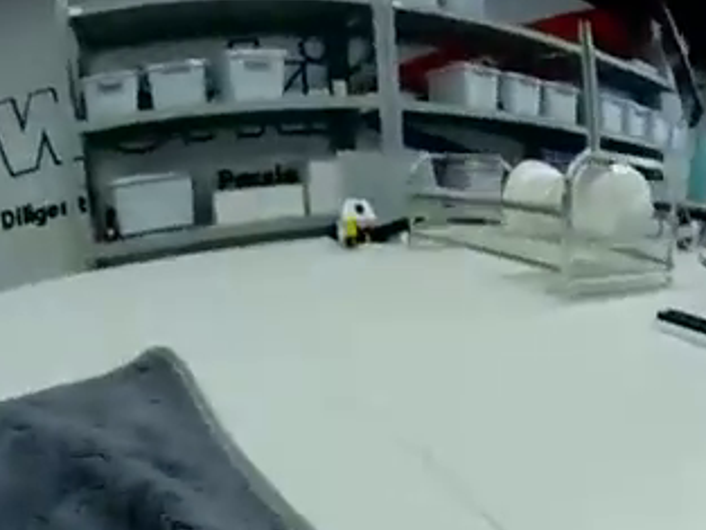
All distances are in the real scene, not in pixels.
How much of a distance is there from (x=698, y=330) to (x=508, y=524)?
0.360 m

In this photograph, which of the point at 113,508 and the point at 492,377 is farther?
the point at 492,377

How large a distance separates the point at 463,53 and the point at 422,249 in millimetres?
2745

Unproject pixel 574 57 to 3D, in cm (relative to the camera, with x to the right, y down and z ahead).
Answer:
(156.8, -154.0, 292.6)

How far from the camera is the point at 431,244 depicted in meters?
0.925

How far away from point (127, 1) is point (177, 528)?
230.7cm

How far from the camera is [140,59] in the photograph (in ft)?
7.723

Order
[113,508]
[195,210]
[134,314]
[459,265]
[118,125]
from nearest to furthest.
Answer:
1. [113,508]
2. [134,314]
3. [459,265]
4. [118,125]
5. [195,210]

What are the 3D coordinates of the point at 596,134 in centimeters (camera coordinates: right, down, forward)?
(158.8, -91.8, 277.5)

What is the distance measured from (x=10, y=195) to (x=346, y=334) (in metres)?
2.629

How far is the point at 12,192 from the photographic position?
218.1cm

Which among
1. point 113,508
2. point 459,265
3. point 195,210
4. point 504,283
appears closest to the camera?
point 113,508

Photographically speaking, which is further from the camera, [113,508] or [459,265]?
[459,265]

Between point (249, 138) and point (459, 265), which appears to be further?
point (249, 138)

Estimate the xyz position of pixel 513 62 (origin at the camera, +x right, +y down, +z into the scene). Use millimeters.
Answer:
(1197, -1558, 3219)

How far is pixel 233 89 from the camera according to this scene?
203.5cm

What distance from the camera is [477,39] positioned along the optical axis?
2.785 m

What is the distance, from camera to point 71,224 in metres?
2.360

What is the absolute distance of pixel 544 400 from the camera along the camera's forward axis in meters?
0.291

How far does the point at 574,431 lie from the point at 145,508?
9.30 inches

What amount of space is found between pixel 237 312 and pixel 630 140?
11.383ft

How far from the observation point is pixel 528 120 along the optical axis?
2673 millimetres

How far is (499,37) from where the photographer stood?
2.703m
